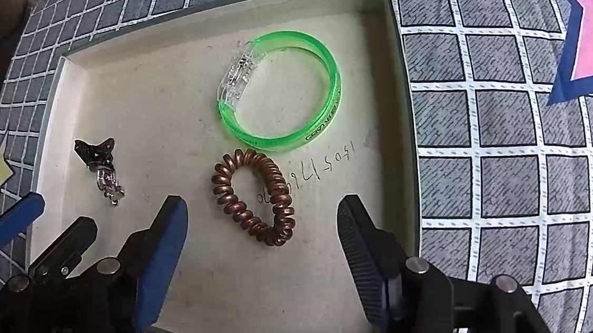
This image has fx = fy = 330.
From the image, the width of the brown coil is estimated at 3.9 centimetres.
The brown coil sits 16.4 centimetres from the camera.
